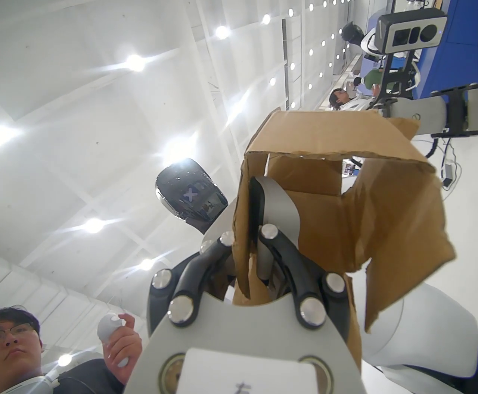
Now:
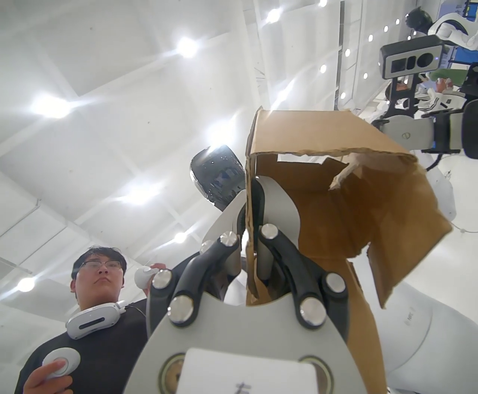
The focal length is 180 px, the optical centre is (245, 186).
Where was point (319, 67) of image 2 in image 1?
[268, 80]
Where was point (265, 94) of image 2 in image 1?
[221, 107]
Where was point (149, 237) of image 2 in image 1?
[111, 268]
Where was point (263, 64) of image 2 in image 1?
[215, 78]
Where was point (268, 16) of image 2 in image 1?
[216, 32]
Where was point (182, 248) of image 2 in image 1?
[151, 274]
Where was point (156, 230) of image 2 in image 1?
[119, 259]
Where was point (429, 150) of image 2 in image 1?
moved
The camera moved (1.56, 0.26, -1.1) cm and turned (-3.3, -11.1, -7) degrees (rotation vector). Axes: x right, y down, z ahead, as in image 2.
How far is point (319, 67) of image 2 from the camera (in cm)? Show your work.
Same point in image 1: (268, 80)
Lens distortion: small
Corrected for the turn = (268, 80) rotated by (3.3, 11.1, 7) degrees = (321, 65)
Disparity in x = 321 − 319 = 2 px, too small to triangulate
Depth by eye ≈ 476.8 cm
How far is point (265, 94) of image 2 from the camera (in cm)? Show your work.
Same point in image 1: (221, 107)
Lens distortion: small
Corrected for the turn = (221, 107) rotated by (3.3, 11.1, 7) degrees = (266, 94)
Disparity in x = 266 − 265 = 1 px, too small to triangulate
Depth by eye ≈ 416.3 cm
